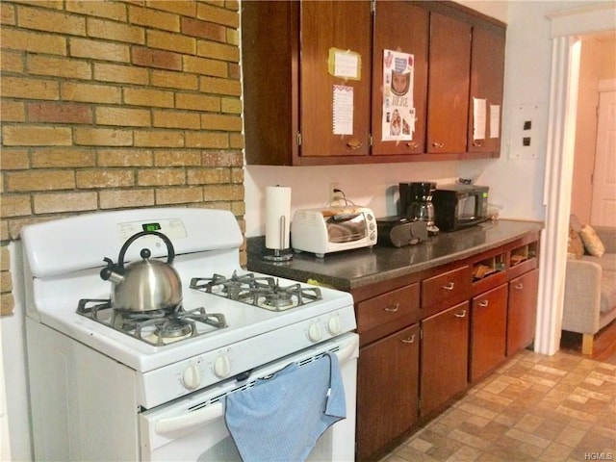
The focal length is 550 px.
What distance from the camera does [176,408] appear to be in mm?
1350

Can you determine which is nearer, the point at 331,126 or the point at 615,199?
the point at 331,126

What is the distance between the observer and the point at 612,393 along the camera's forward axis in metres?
3.08

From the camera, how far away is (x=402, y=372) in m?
2.38

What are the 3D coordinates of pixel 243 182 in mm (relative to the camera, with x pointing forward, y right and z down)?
(2395, -284, -212)

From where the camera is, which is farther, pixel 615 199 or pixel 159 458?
pixel 615 199

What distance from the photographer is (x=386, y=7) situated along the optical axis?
8.55 feet

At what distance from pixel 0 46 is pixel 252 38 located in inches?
39.9

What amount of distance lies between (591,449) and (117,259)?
2231mm

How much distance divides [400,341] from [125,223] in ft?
4.04

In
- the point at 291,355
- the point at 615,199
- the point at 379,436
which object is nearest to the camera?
the point at 291,355

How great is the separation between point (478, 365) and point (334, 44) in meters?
1.84

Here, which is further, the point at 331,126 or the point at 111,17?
the point at 331,126

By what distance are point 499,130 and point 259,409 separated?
2.90 m

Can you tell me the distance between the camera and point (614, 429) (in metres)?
2.68

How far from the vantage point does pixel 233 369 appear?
148 centimetres

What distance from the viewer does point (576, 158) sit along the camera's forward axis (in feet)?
17.7

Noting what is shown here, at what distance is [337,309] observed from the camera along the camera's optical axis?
72.3 inches

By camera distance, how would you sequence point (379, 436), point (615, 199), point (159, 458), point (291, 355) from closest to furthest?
point (159, 458)
point (291, 355)
point (379, 436)
point (615, 199)

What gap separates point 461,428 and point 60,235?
2.05 metres

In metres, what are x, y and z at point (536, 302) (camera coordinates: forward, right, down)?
(3.65, 1.52, 0.48)

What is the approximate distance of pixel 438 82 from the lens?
3.04m

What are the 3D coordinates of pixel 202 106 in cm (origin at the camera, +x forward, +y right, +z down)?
(218, -42, -50)
